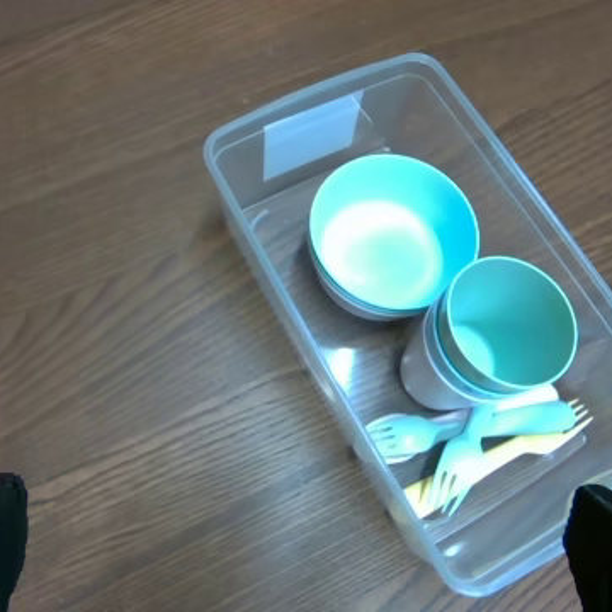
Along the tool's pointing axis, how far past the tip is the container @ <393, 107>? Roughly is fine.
38 centimetres
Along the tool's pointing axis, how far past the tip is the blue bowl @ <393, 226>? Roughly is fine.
35 centimetres
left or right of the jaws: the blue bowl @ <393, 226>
right
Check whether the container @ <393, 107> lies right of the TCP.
yes
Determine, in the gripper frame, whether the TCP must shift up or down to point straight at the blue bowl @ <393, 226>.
down
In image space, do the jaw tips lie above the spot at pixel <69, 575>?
yes
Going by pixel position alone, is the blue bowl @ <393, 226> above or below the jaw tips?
above
